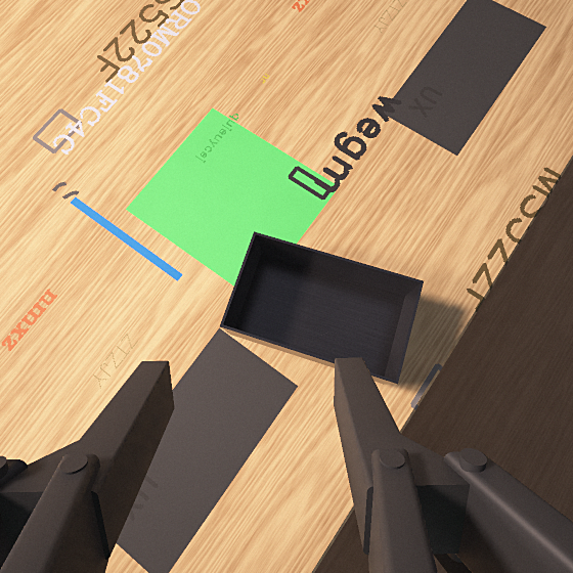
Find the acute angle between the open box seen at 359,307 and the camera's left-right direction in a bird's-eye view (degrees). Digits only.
18
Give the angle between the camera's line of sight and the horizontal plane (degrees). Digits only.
76
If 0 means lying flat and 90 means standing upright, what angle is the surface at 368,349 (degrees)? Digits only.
0
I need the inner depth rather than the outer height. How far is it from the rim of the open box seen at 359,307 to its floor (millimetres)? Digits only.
38
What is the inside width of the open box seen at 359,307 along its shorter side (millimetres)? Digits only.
60
